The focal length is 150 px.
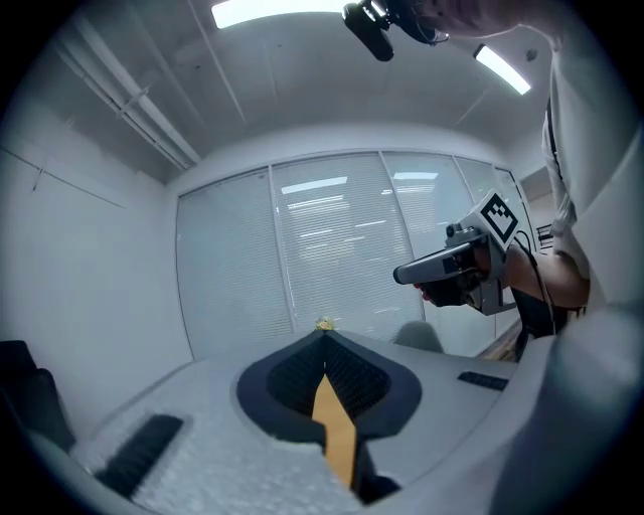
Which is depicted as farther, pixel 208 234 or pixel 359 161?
pixel 359 161

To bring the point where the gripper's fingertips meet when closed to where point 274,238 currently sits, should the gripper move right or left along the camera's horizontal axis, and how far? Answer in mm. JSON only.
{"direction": "left", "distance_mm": 394}

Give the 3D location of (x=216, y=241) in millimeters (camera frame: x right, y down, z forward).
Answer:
(-928, -123, 1184)

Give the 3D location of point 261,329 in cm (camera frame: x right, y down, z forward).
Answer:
(-48.4, 59.3, 109.6)

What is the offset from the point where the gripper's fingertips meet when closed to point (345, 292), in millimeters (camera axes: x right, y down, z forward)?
(181, 233, 1045)

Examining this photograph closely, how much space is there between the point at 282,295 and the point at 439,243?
1478 mm

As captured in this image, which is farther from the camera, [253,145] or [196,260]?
[253,145]

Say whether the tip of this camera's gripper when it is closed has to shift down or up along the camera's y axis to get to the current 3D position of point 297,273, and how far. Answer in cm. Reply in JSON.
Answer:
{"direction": "down", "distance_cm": 8.3}

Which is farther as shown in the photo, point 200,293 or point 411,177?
point 411,177

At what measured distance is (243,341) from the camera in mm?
1075

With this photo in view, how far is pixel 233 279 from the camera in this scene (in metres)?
1.146

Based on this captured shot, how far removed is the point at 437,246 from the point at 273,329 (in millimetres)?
1610

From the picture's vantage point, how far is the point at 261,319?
1108 mm

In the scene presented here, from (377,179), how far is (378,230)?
51.9 cm

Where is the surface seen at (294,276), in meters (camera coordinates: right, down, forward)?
(-0.213, 0.160, 1.168)

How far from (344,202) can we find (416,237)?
0.711 meters

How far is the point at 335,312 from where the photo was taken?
3.719ft

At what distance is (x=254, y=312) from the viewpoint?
3.654 ft

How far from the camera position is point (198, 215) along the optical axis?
121.4cm

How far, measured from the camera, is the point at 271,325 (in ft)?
3.623

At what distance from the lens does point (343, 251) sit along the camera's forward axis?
47.18 inches

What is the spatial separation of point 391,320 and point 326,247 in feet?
2.654

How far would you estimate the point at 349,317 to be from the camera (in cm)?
112.8

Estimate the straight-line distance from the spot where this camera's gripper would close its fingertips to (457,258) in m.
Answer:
0.168

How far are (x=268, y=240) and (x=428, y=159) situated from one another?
1.935m
